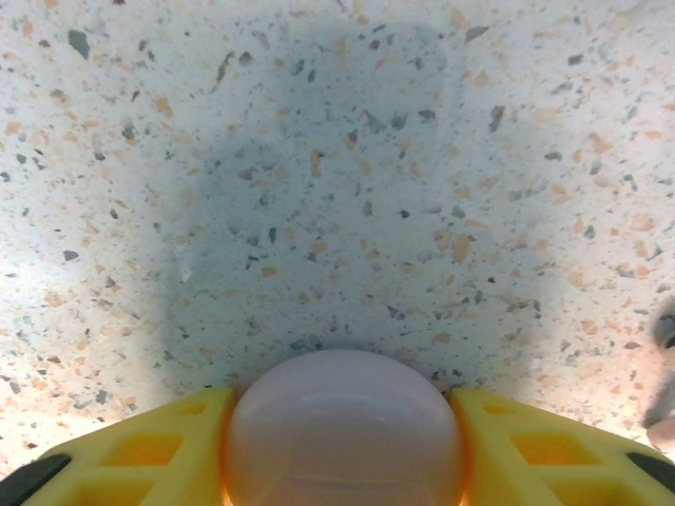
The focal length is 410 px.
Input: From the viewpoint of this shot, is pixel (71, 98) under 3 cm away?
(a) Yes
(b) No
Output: b
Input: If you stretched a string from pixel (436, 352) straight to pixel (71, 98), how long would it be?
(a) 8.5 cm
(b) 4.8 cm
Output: a
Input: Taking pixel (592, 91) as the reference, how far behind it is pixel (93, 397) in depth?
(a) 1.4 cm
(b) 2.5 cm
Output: b
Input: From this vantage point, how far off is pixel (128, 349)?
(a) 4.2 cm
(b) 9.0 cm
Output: b
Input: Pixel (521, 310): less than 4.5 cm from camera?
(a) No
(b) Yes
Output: a
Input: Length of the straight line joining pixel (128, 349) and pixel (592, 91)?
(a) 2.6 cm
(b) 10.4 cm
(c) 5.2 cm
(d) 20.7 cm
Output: b
